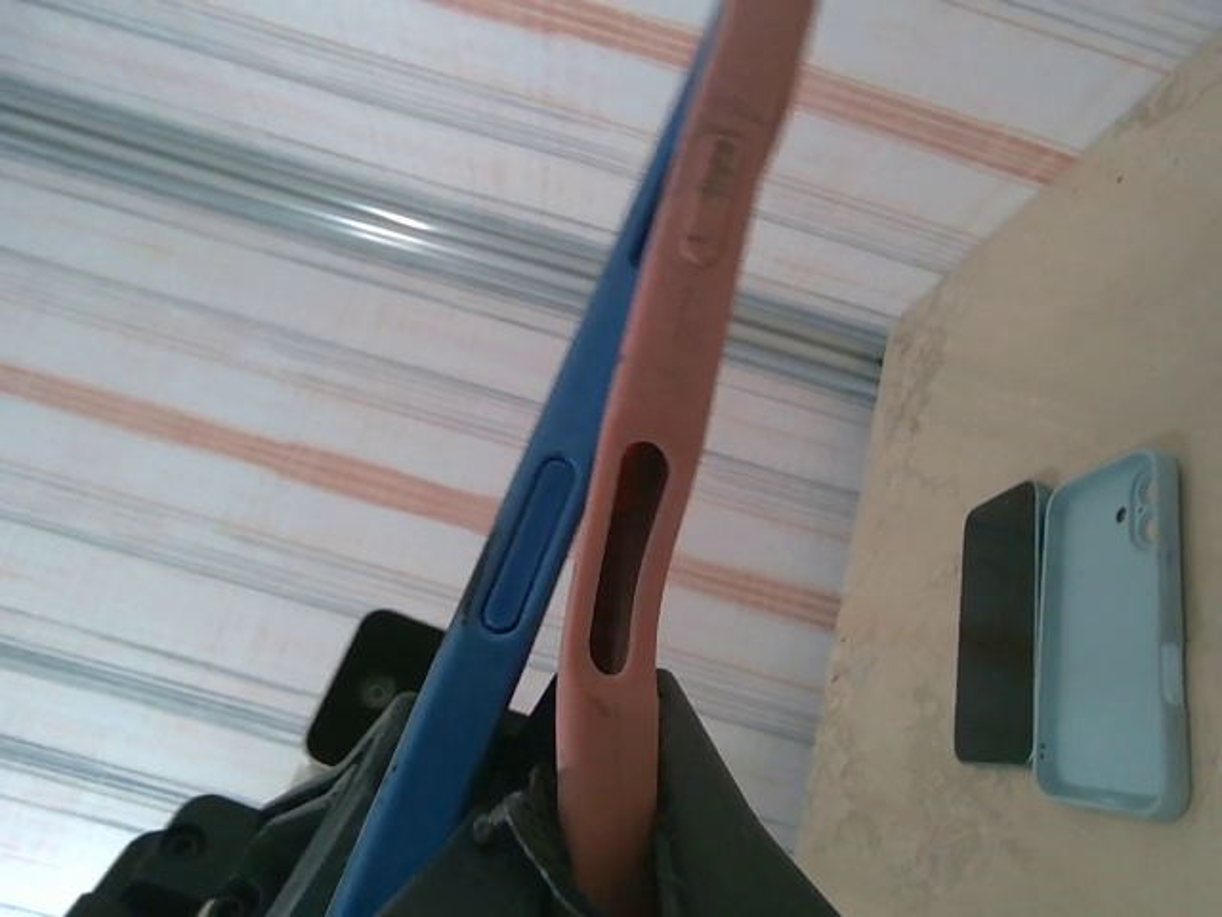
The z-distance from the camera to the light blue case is 32 cm.
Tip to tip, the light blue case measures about 15 cm.
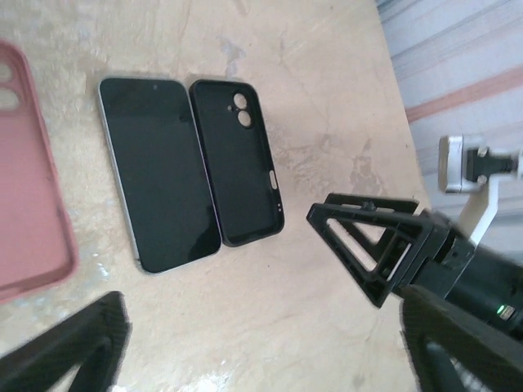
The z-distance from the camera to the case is 30 cm.
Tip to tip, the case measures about 15 cm.
